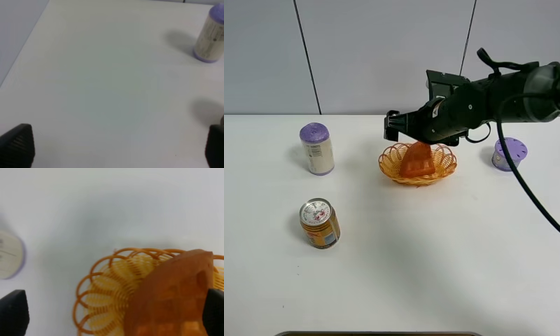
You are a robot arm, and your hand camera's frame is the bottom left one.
how far forward along the approach axis is the white can at (10,255) relative to the finger tips
Something like 6 in.
Which way is the bakery at (171,297), left or right of the gripper jaws?
Confirmed: right.
Forward distance along the approach axis, fingertips to the bakery at (171,297)?
It's 2 in.
sideways offset the white can at (10,255) vs gripper
From here, 5 in to the left.
